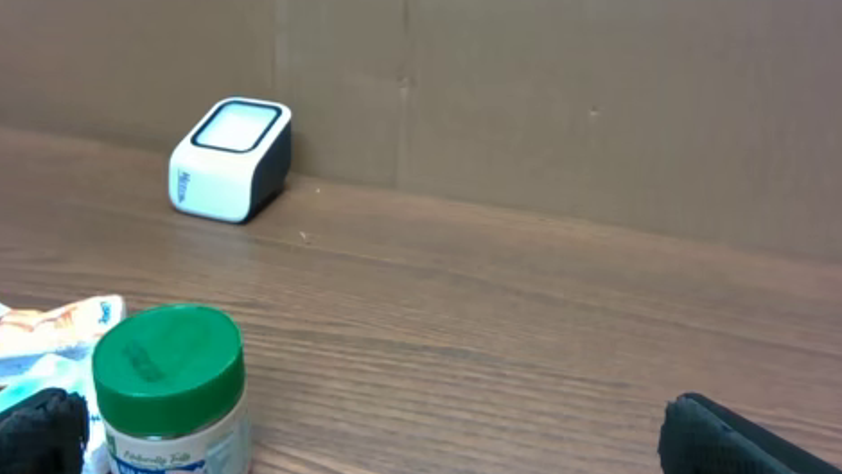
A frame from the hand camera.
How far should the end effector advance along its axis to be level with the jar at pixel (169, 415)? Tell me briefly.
Close to 4.3 inches.
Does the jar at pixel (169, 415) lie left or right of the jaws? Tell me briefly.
My answer: left.
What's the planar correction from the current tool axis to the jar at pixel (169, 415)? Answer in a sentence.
It's 3.5 inches to the left and 4.2 inches down.
